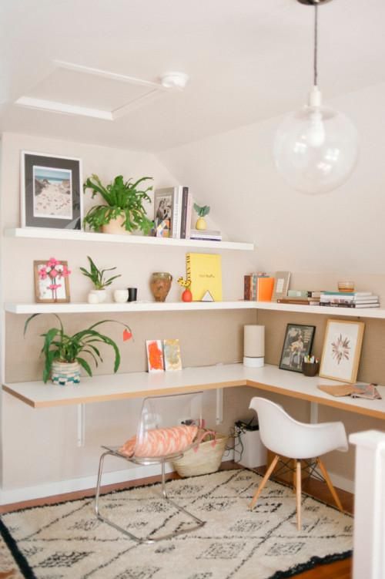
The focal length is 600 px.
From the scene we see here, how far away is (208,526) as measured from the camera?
3.32 metres

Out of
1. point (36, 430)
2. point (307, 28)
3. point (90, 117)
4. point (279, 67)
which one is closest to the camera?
point (307, 28)

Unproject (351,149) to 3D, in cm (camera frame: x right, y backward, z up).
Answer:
(48, -180, 42)

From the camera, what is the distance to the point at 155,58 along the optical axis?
2.36 m

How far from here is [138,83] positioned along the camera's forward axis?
2625mm

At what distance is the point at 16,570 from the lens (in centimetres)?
282

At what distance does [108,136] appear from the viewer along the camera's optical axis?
3.70m

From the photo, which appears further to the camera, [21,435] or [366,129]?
[21,435]

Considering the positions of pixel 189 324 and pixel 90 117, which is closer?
pixel 90 117

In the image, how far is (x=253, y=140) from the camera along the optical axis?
133 inches

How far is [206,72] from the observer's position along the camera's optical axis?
97.7 inches

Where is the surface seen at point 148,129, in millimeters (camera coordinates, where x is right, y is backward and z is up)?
(-258, -3475, 933)

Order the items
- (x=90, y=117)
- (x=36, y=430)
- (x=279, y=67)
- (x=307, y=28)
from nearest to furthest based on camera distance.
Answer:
(x=307, y=28) → (x=279, y=67) → (x=90, y=117) → (x=36, y=430)

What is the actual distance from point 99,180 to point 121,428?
169 centimetres

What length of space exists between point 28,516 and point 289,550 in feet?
4.87

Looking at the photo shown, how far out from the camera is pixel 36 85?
8.71ft

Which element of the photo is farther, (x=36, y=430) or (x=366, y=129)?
(x=36, y=430)

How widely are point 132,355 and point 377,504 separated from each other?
2462 millimetres

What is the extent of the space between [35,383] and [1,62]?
6.46 feet

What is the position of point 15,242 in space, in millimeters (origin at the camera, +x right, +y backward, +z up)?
(-1093, -3689, 290)

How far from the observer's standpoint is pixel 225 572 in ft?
9.25

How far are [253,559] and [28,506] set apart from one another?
144 cm

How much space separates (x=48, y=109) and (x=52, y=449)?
2106 mm
